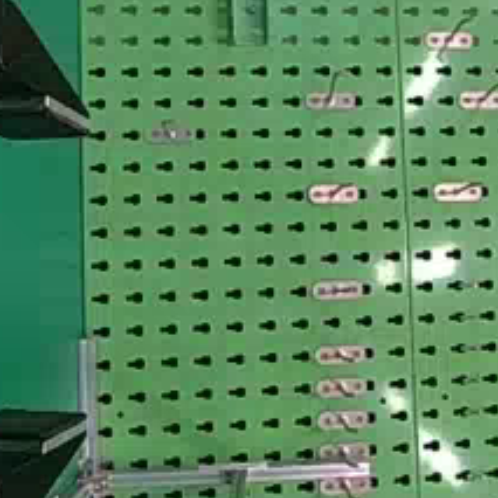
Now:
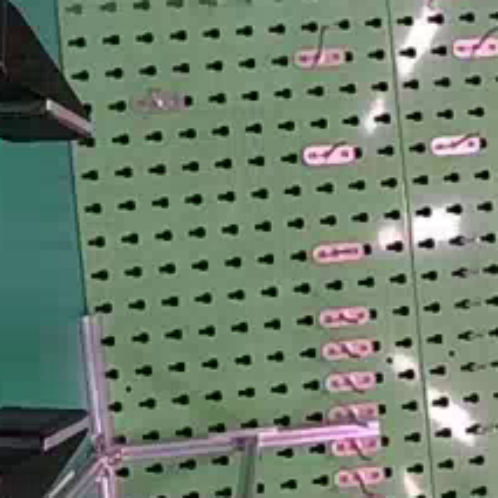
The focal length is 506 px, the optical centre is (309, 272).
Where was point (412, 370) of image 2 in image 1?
[405, 412]
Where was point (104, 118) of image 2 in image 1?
[117, 145]
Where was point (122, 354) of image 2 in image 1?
[117, 379]
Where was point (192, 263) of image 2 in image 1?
[193, 292]
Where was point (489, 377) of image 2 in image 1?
[481, 423]
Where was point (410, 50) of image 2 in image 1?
[417, 98]
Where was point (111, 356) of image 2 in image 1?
[105, 380]
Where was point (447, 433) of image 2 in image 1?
[437, 478]
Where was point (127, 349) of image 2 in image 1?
[122, 374]
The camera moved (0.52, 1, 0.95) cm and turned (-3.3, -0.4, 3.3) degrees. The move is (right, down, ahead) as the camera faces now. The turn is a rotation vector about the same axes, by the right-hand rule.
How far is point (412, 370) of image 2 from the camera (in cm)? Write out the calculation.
In image 1: (405, 412)
Lens distortion: small
Without the rotation = (405, 412) rotated by (3.3, 0.4, -3.3) degrees = (414, 376)
Shift in y = 376 − 370 = 6 px, too small to triangulate
Estimated depth ≈ 78.6 cm
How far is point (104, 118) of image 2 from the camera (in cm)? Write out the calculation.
In image 1: (117, 145)
Lens distortion: small
Without the rotation = (117, 145) rotated by (3.3, 0.4, -3.3) degrees = (110, 125)
Shift in y = 125 − 118 = 7 px, too small to triangulate
Estimated depth ≈ 74.7 cm
